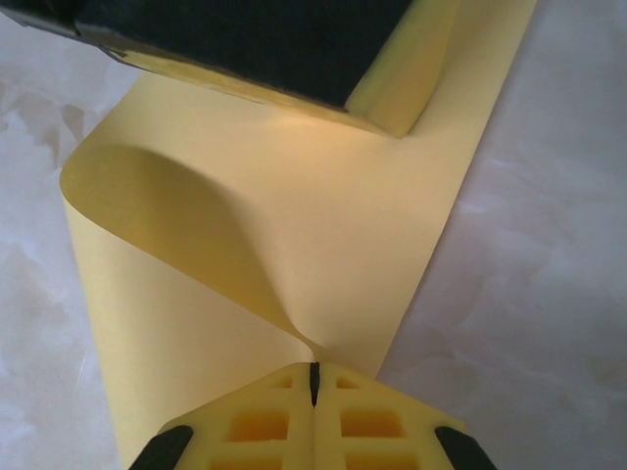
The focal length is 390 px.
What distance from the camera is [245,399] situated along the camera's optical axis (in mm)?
73

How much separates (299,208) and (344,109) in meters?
0.046

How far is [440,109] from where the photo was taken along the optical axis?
0.316 ft

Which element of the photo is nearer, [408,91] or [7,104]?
[408,91]

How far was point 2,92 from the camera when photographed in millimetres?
131

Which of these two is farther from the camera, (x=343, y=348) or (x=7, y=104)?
(x=7, y=104)

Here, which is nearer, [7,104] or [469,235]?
[469,235]

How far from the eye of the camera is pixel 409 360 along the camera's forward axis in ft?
0.301

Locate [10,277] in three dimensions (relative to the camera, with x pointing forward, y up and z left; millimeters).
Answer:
(121, -12, 97)

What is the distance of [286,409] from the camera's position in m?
0.070

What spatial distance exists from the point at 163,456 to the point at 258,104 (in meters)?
0.086

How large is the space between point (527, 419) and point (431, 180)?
0.059 m

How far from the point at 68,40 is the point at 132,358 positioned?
0.106m

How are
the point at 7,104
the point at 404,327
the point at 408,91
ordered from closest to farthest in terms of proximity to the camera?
the point at 408,91 → the point at 404,327 → the point at 7,104

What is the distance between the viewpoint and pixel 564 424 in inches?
3.27

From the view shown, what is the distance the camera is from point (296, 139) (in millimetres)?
103

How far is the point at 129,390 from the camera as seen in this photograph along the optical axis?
0.107 metres

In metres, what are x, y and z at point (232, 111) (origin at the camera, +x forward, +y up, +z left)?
(0.108, 0.036, 0.023)

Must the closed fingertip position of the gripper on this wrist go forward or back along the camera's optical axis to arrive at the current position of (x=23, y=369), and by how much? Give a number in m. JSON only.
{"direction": "forward", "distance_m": 0.023}

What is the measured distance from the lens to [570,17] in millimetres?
92

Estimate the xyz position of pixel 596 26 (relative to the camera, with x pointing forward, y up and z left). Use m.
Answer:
(0.090, 0.050, -0.067)

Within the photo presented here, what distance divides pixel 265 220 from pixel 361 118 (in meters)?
0.048

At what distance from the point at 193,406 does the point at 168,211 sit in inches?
2.13

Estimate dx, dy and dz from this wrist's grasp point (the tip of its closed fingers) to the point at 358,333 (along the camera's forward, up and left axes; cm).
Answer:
(0.1, 1.2, -1.0)

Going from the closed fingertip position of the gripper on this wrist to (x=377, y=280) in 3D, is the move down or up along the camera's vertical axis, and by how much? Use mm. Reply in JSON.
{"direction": "up", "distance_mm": 25}

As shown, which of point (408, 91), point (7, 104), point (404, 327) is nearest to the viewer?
point (408, 91)

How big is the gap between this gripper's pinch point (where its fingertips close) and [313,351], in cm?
0.8
